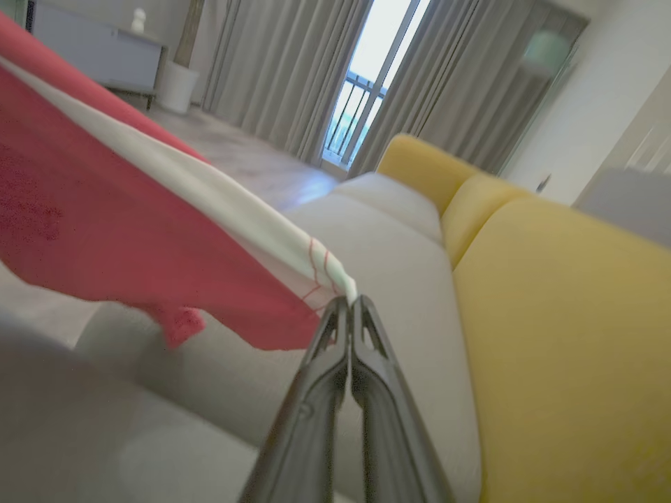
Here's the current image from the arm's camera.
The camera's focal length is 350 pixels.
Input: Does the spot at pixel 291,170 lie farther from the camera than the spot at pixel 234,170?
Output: Yes.
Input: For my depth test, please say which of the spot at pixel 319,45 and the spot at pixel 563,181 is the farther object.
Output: The spot at pixel 319,45.
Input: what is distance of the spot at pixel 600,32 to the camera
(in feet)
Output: 7.5 ft.
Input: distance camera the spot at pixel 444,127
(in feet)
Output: 10.5 ft.
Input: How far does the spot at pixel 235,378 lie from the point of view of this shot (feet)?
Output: 1.3 ft.
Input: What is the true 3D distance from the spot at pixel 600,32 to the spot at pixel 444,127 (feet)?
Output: 4.1 ft.
